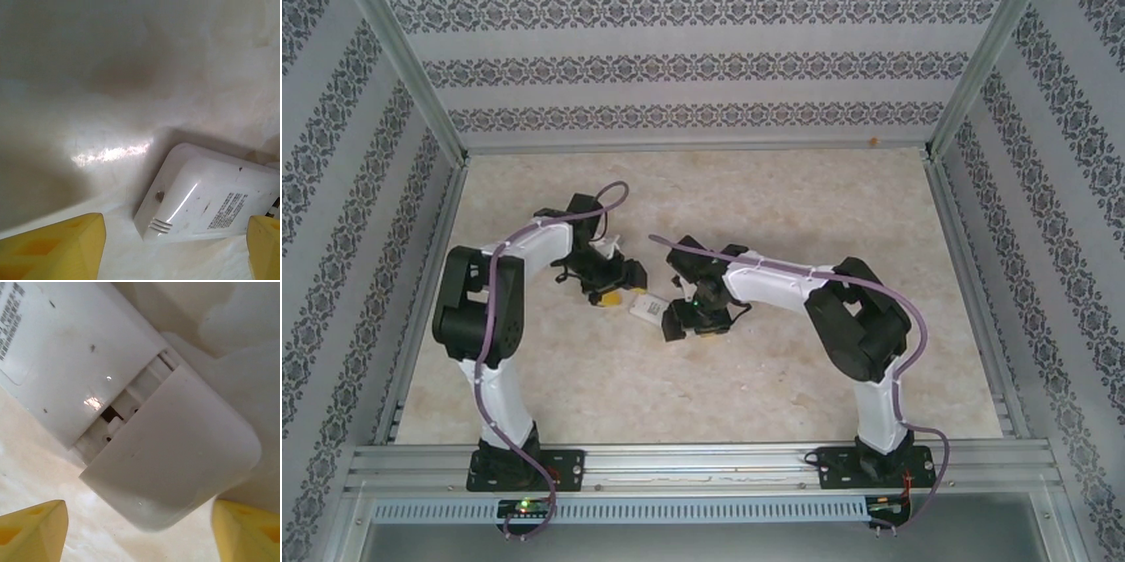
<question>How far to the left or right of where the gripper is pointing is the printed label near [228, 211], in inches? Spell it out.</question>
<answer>right one inch</answer>
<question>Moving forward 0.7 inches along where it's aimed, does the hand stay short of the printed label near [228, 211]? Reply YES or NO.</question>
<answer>YES</answer>
